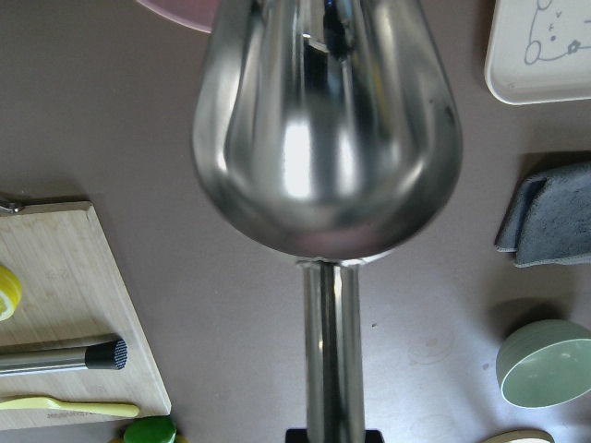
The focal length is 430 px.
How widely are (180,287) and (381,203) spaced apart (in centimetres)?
37.7

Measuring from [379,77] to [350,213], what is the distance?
0.04m

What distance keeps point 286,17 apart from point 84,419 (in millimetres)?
604

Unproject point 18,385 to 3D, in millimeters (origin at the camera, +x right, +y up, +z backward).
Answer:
(-330, -196, -505)

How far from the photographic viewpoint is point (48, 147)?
35.8 centimetres

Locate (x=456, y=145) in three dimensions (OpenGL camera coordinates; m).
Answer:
(0.048, 0.023, -0.129)

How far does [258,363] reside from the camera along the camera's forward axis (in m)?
0.54

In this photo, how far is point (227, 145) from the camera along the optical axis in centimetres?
12.2

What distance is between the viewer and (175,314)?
0.48 metres

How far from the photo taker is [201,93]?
0.13m

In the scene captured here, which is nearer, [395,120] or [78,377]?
[395,120]

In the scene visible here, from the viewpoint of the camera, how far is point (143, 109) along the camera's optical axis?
346mm

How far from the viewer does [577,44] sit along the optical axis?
0.34 metres

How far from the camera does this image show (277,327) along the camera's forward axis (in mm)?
502

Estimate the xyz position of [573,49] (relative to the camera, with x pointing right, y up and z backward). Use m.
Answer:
(0.222, 0.137, -0.340)

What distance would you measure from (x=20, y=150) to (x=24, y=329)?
0.21m

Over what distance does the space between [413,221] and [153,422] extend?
55.7cm

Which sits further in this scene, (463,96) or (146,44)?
(463,96)

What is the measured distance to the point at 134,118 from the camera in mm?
350

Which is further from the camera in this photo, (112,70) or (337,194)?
(112,70)

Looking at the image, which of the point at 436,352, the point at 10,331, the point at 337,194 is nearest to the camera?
the point at 337,194

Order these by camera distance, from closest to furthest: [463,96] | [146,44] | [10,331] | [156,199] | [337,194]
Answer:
[337,194]
[146,44]
[463,96]
[156,199]
[10,331]

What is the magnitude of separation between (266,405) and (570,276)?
41.7 centimetres
